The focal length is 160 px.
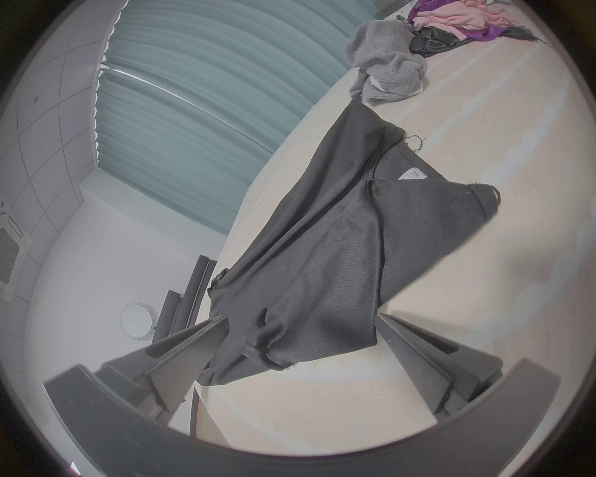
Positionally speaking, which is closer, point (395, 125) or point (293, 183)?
point (395, 125)

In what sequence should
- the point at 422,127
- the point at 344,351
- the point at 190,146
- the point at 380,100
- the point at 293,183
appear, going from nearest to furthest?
the point at 344,351 → the point at 422,127 → the point at 380,100 → the point at 293,183 → the point at 190,146

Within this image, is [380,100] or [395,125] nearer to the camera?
[395,125]

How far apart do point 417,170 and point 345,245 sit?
0.10m

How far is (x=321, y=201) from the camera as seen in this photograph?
0.671 feet

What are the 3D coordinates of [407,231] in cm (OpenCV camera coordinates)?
(8.2, -0.5, 10.6)

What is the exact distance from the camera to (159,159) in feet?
4.74

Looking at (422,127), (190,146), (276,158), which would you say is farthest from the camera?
(190,146)

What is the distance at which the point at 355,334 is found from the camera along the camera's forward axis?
0.314 feet

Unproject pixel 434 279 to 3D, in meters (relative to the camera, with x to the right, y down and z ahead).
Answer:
(0.084, 0.025, 0.079)

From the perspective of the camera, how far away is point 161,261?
1920 mm

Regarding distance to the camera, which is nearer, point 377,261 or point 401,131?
point 377,261

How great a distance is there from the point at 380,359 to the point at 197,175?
217.9 centimetres

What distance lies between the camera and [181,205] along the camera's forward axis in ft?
6.66

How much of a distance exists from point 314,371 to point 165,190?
2.65m

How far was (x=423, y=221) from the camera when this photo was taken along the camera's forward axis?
3.87 inches

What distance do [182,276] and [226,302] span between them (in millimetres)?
2326

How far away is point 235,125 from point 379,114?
150.8 cm

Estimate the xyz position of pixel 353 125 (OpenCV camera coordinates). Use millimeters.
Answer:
(62, -125, 150)

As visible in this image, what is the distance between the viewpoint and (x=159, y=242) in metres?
1.92

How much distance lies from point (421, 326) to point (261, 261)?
0.25m

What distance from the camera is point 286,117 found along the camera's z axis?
1.19 metres

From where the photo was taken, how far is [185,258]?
2.16 m
